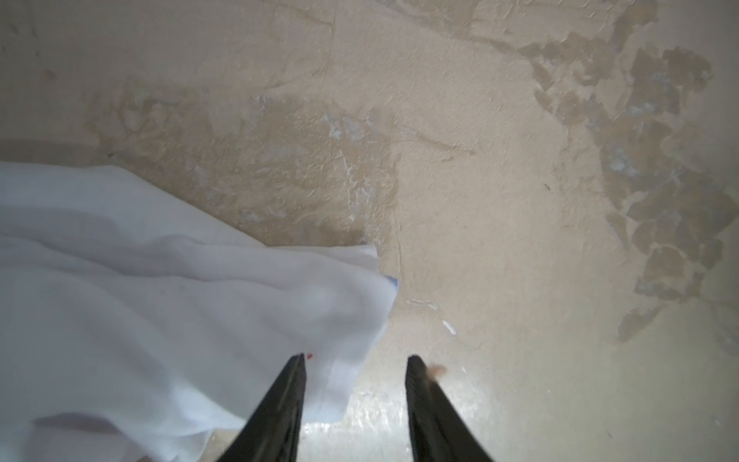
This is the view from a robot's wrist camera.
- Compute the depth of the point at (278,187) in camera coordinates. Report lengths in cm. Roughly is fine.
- 13 cm
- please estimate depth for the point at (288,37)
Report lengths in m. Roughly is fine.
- 0.13 m
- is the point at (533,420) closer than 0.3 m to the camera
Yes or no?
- Yes
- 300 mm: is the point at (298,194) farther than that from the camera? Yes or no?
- No
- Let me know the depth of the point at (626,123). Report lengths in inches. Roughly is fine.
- 6 in
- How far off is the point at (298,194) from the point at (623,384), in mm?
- 215 mm
